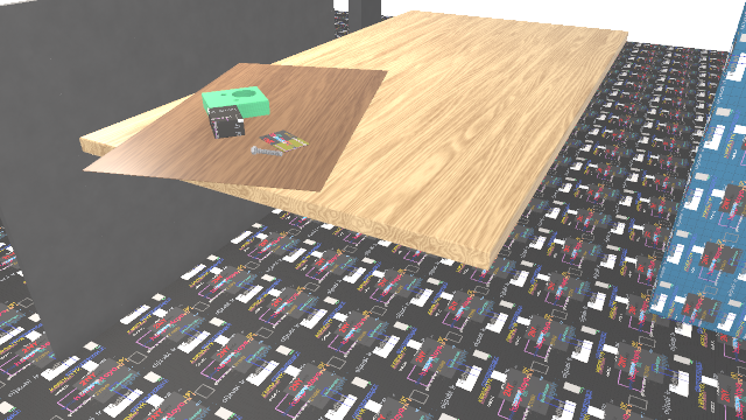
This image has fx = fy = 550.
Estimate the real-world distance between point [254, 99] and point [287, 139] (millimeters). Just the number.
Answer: 157
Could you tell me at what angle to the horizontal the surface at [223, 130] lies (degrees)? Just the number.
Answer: 90
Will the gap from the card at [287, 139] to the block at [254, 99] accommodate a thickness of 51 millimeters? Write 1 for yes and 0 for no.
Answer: 1
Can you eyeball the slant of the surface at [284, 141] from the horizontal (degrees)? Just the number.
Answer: 0
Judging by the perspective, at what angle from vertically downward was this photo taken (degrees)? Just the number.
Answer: 60
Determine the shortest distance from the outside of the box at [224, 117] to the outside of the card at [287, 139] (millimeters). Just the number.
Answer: 29
